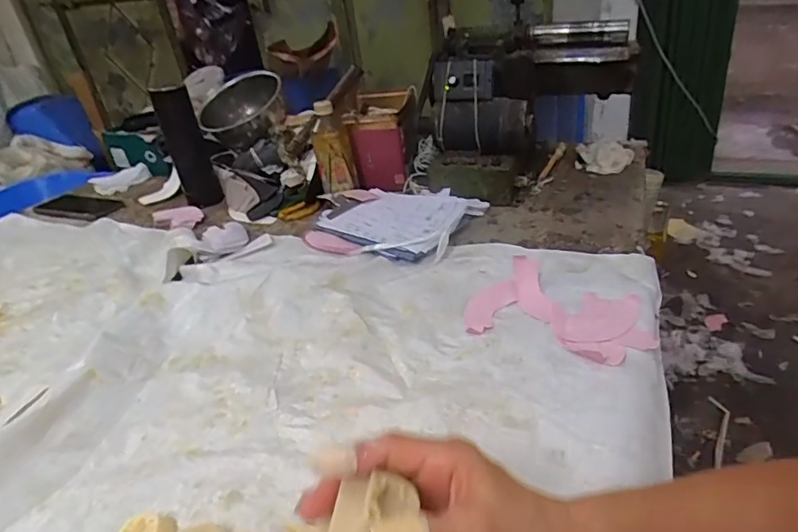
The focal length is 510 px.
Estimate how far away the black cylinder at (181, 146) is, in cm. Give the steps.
Endpoints: (164, 86), (207, 206)
Physical size ≈ 23.8 cm
Apparent size = √((207 − 164)² + (206 − 86)²) = 127 px
Distance = focal length × physical size / apparent size = 510 × 23.8 / 127 = 95.6 cm
